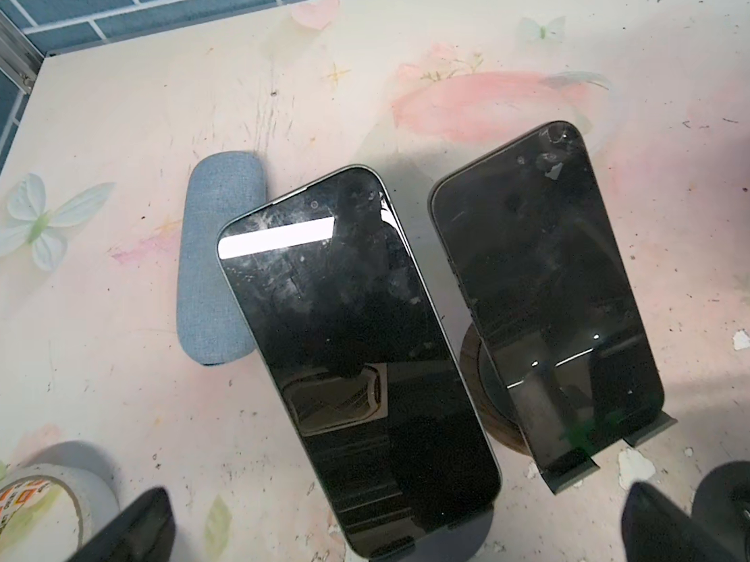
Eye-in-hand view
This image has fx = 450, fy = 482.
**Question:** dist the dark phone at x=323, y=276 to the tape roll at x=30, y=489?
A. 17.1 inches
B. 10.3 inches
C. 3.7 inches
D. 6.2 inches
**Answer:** B

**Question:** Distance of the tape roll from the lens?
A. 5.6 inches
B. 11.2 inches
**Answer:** B

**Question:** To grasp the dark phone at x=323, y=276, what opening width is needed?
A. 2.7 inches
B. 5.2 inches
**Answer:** A

